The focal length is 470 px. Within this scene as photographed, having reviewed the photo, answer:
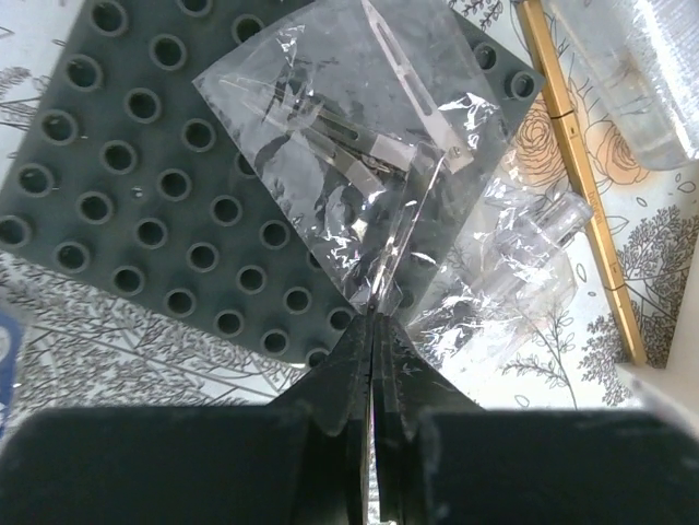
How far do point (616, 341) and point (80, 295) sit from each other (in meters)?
0.21

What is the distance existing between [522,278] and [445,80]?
0.07 m

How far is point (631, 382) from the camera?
0.19m

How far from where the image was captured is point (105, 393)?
0.17 metres

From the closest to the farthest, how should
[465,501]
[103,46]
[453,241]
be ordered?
[465,501], [103,46], [453,241]

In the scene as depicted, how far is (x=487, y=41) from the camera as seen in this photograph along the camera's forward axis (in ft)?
0.47

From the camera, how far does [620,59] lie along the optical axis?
0.14 metres

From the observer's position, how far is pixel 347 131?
0.14 m

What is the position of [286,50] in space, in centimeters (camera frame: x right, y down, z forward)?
(-1.7, -5.8, 13.1)

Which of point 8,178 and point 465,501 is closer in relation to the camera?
point 465,501

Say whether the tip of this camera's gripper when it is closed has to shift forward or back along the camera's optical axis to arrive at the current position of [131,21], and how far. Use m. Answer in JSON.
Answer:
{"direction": "back", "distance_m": 0.020}

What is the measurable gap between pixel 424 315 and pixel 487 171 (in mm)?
53

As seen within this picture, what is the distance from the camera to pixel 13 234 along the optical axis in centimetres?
13.8

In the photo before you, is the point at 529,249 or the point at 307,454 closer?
the point at 307,454

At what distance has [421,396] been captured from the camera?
80mm

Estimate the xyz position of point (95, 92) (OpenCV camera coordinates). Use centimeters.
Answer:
(-6.8, -4.6, 13.1)

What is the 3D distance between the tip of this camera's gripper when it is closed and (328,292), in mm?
21

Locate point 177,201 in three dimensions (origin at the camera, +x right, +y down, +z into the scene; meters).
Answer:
(-0.050, -0.018, 0.141)

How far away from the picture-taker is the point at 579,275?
0.18 metres

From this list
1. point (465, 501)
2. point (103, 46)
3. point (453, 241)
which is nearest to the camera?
point (465, 501)

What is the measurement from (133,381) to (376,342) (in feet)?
0.32

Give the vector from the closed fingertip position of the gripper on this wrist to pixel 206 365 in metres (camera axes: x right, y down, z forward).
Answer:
(-0.059, 0.016, 0.019)

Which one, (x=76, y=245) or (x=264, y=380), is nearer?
(x=76, y=245)

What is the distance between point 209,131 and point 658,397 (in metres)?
0.20

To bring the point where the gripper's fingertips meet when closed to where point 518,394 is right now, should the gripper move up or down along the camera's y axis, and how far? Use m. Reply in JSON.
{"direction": "down", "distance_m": 0.035}

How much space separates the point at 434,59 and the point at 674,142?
3.24 inches

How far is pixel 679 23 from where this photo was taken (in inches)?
5.11
